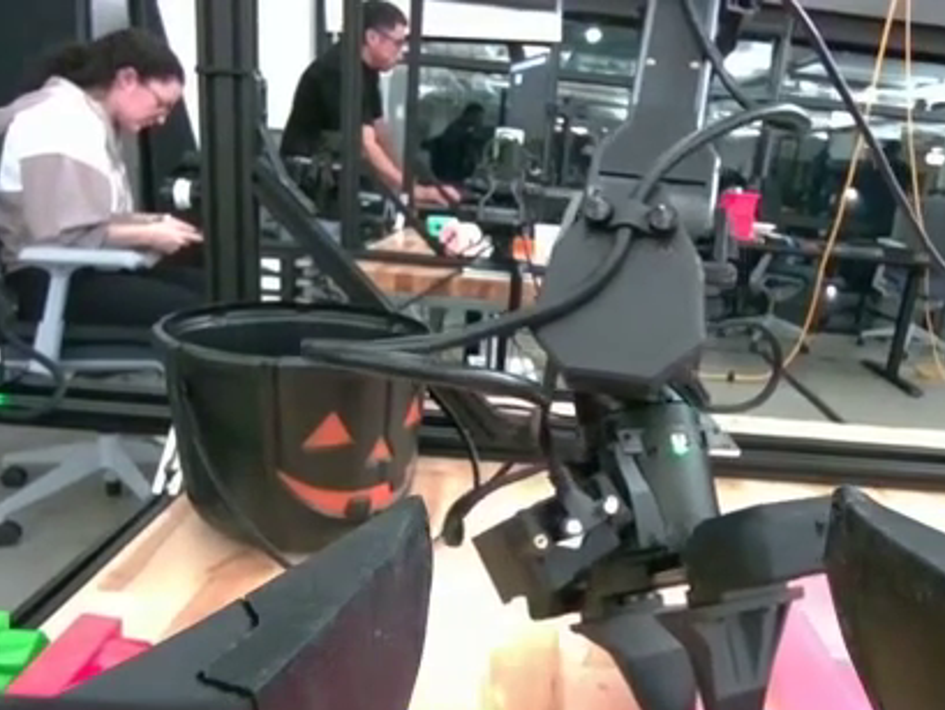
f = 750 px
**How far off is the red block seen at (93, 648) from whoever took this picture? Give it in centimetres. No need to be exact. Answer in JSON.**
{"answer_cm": 33}

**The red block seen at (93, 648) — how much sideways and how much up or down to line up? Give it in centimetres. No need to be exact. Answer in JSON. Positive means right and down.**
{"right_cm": -22, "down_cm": 16}

